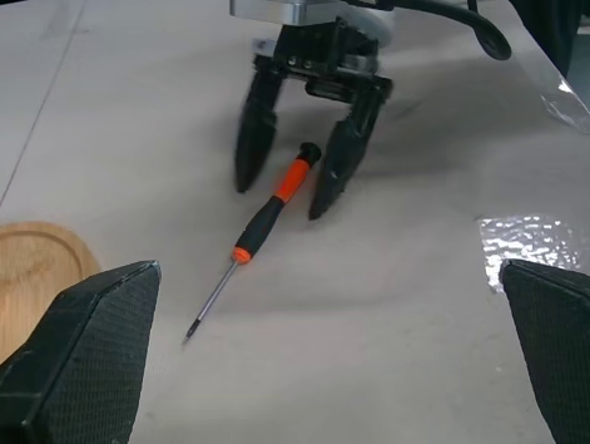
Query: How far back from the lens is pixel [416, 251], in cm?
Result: 25.7 centimeters
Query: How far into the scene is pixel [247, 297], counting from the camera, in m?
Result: 0.249 meters
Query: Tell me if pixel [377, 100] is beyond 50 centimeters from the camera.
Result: nope
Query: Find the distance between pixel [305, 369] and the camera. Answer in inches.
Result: 8.6 inches
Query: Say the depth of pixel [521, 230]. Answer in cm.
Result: 25.9 centimeters
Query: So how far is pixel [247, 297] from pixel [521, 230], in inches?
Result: 5.8 inches
